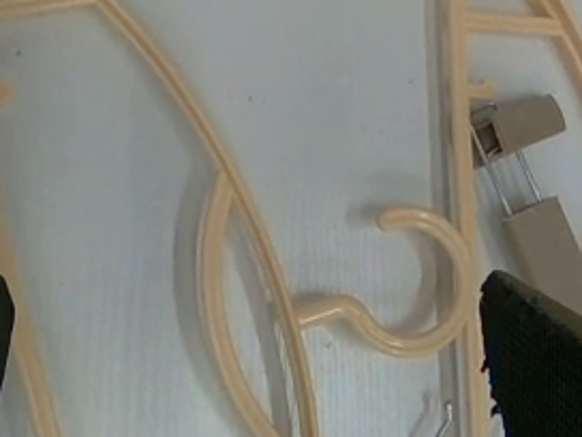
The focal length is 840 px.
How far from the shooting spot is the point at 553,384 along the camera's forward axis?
0.117 metres

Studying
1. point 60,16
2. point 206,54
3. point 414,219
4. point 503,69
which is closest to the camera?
point 60,16

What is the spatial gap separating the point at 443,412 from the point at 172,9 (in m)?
0.218

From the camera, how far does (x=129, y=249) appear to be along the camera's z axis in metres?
0.342

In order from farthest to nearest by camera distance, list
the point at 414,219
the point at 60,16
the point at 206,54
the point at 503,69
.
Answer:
the point at 503,69 > the point at 414,219 > the point at 206,54 > the point at 60,16

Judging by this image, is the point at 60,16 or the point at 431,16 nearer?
the point at 60,16

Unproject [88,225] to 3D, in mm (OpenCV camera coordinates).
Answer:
(-83, 3, 336)

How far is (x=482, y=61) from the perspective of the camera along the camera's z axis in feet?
1.343

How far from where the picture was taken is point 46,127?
33.2 centimetres

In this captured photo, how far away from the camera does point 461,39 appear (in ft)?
1.317

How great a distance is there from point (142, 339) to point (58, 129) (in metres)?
0.092

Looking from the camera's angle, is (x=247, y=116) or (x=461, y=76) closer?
(x=247, y=116)

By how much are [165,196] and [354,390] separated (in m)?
0.120

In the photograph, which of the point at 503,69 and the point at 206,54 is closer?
the point at 206,54

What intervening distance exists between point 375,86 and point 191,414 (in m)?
0.168

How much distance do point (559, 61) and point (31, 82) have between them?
25.9 cm

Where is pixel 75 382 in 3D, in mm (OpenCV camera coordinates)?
(-86, 65, 331)

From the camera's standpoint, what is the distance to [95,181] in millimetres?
338

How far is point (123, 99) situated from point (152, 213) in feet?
0.161

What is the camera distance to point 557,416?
0.115m

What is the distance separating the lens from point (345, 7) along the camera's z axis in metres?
0.384

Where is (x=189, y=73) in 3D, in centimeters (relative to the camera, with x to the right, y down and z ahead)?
(-4.4, -6.2, 35.6)

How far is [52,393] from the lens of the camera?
1.076 ft
